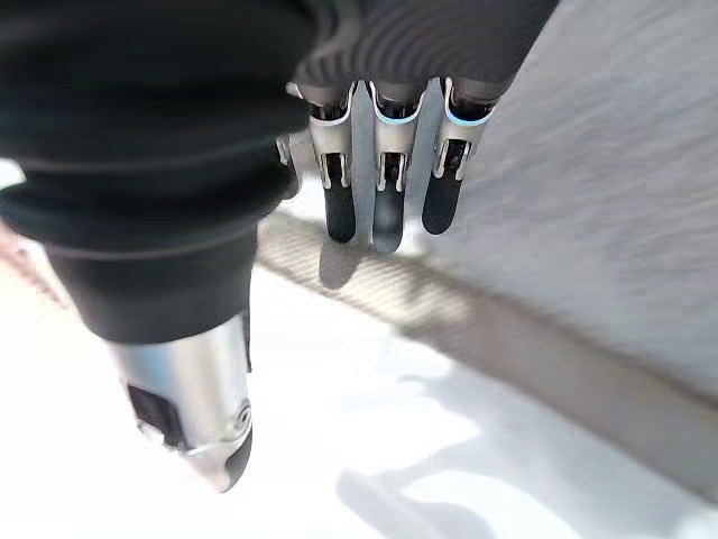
- For pixel (223, 203) and pixel (679, 57), which is farther from the camera? Answer in a sentence.
- Pixel (679, 57) lies farther out.
- Which one is more distant from the lens: pixel (631, 89) or pixel (221, 403)? Answer in a sentence.
- It's pixel (631, 89).
- Need depth of pixel (587, 144) from the camera. [centimeters] Tell me briefly.
- About 12.9 cm from the camera.
